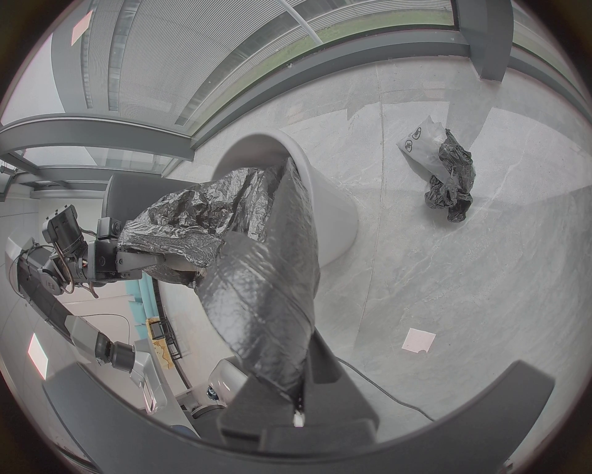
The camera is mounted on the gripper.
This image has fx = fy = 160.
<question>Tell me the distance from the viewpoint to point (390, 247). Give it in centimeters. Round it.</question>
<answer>Approx. 30 centimeters.</answer>
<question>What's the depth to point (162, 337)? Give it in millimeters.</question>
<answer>Approx. 2004 millimeters.</answer>
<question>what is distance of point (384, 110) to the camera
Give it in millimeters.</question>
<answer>Approx. 277 millimeters.</answer>
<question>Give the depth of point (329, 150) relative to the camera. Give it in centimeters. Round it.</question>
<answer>Approx. 37 centimeters.</answer>
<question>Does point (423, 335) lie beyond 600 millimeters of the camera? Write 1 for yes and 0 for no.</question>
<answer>0</answer>
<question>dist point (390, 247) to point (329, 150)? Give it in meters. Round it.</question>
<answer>Approx. 0.27 meters.</answer>
